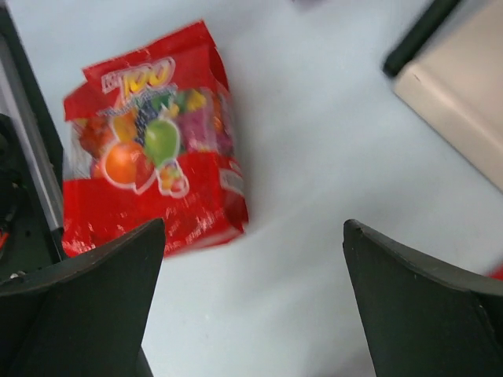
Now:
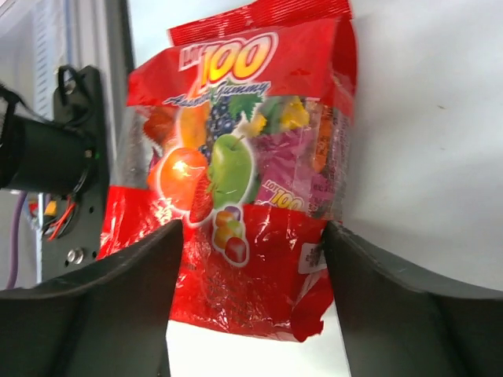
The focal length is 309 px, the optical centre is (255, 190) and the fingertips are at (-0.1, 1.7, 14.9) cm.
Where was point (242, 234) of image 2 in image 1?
[181, 173]
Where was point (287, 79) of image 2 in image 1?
[186, 81]
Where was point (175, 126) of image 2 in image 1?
[110, 129]
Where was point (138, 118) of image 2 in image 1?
[76, 131]
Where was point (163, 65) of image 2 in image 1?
[89, 89]
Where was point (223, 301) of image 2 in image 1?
[178, 223]
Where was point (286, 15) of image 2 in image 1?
[173, 47]
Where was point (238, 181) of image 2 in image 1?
[169, 145]
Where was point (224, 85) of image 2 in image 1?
[144, 92]
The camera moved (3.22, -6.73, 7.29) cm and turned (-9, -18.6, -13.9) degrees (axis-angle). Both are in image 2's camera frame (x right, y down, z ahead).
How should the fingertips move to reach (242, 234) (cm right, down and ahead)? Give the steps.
Match in image 1: (181, 173)
Lens distortion: small
With the camera's turn undone = (181, 173) rotated by (9, 18.6, 13.9) degrees = (294, 119)
Disparity in y = 119 - 234 = -115 px
Pixels from centre = 119 - 190 = -71 px
Depth = (focal length * move down - pixels from centre * move ahead) / disparity = (309 * (-6.73) - (-71) * 7.29) / (-115) = (-2079.57 - (-517.59)) / (-115) = -1561.98 / (-115) = 13.6 cm
Right of the camera = (x - centre x) * depth / focal length = (242 - 255) * 13.6 / 309 = -0.6 cm
Down from the camera = (y - centre y) * depth / focal length = (234 - 190) * 13.6 / 309 = 1.9 cm
Offset = (right, down, depth) - fingertips = (-0.6, 1.9, 13.6) - (-0.1, 1.7, 14.9) = (-0.5, 0.2, -1.3) cm
Would closing now pinch that exact spot? yes
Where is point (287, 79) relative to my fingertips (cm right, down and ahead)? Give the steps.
Match in image 1: (186, 81)
Lens distortion: small
With the camera's turn undone = (186, 81) rotated by (9, 18.6, 13.9) degrees = (322, 21)
Disparity in y = 21 - 79 = -58 px
Pixels from centre = 21 - 190 = -169 px
Depth = (focal length * move down - pixels from centre * move ahead) / disparity = (309 * (-6.73) - (-169) * 7.29) / (-58) = (-2079.57 - (-1232.01)) / (-58) = -847.56 / (-58) = 14.6 cm
Right of the camera = (x - centre x) * depth / focal length = (287 - 255) * 14.6 / 309 = 1.5 cm
Down from the camera = (y - centre y) * depth / focal length = (79 - 190) * 14.6 / 309 = -5.2 cm
Offset = (right, down, depth) - fingertips = (1.5, -5.2, 14.6) - (-0.1, 1.7, 14.9) = (1.6, -6.9, -0.3) cm
Would closing now pinch that exact spot? no
